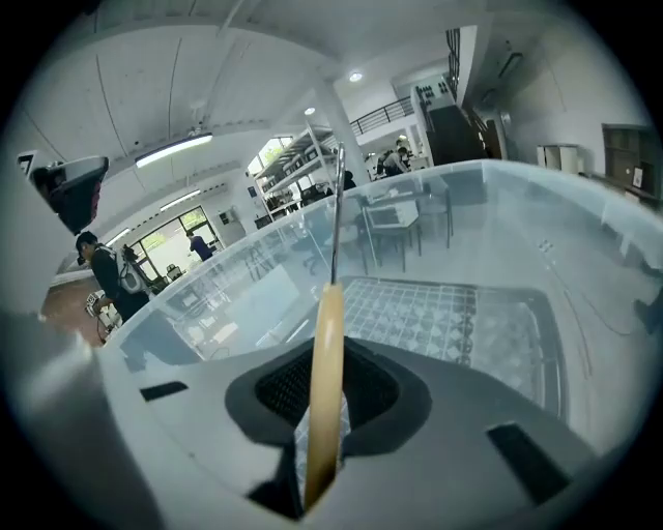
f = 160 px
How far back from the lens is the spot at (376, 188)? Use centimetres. 34 cm.
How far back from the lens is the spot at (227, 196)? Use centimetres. 500 cm.
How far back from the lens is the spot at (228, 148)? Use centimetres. 266 cm.
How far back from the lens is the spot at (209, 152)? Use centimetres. 242 cm.
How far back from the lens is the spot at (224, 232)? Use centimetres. 484 cm.
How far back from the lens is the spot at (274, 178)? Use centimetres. 272 cm.
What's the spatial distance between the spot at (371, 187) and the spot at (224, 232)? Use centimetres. 601 cm.
